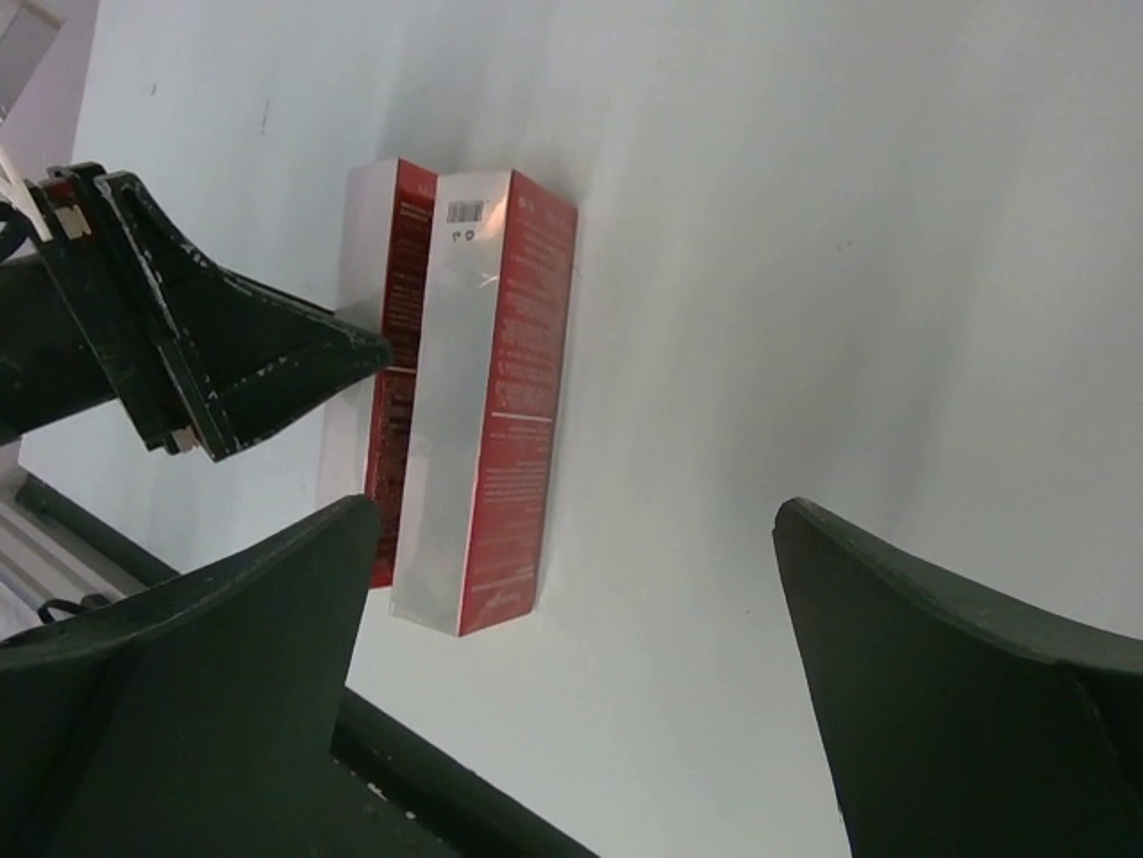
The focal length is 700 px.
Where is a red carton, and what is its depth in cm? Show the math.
Pixel: (493, 322)
Edge pixels: (460, 634), (511, 172)
Size in pixels = √((511 - 460)² + (634 - 172)²) = 465 px
Physical size ≈ 19.2 cm
Distance = focal length × physical size / size in pixels = 700 × 19.2 / 465 = 28.9 cm
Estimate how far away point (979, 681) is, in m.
0.074
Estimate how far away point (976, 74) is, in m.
0.255
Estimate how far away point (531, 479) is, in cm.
32.3
